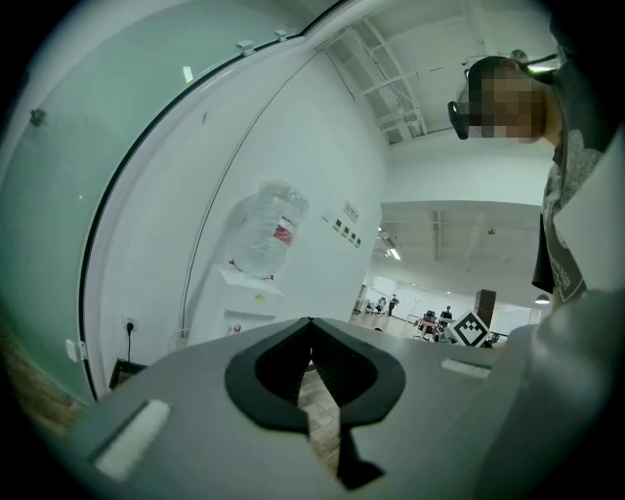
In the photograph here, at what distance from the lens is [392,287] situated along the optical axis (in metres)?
5.005

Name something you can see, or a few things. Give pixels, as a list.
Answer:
- water dispenser [256,294]

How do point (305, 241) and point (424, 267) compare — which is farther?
point (424, 267)

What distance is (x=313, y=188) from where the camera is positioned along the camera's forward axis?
3.343 ft

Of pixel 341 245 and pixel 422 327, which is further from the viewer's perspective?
pixel 422 327

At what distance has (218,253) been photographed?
0.667 meters

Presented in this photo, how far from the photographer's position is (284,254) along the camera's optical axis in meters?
0.663

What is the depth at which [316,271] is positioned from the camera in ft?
3.764

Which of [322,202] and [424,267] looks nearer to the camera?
[322,202]

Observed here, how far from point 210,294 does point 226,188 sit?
50.2cm

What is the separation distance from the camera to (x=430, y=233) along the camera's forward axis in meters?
3.728

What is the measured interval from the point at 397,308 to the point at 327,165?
5.997 meters

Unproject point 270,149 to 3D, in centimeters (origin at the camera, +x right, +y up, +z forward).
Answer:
(-23.7, 58.1, 76.1)

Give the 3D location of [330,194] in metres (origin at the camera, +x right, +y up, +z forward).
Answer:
(0.154, 0.429, 1.137)

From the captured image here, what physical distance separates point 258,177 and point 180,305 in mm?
783

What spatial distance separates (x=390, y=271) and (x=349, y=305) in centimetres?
427.0

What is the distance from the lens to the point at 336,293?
1.366 metres

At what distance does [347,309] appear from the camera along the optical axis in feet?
5.062
